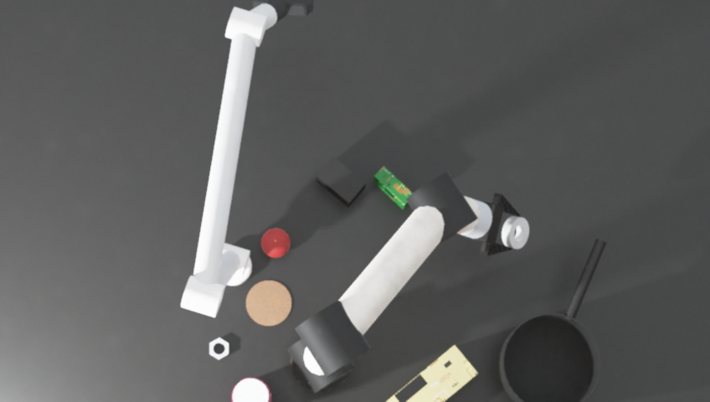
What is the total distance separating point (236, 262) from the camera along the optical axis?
11.953ft

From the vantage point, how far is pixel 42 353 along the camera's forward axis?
3816mm

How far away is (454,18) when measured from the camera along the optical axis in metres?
3.94

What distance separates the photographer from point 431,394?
3760mm

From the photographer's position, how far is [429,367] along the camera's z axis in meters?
3.77

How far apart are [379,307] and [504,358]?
0.54 meters

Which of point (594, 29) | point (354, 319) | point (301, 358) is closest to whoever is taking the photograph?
point (354, 319)

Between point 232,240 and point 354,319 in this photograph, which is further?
point 232,240

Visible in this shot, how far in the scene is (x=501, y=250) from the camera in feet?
12.12

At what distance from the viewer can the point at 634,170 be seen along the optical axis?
3.90 meters

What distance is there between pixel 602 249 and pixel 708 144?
376 mm

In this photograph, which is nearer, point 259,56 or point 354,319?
point 354,319

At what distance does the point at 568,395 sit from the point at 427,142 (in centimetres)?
60.3

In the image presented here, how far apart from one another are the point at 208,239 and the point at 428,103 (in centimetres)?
77.3

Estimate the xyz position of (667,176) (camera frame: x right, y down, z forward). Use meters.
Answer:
(0.659, -0.052, 3.904)

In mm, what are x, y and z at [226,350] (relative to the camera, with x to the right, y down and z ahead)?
(-264, 307, 3807)

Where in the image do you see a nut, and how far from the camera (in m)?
[214,343], 3.808 m

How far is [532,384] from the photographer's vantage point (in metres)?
3.83
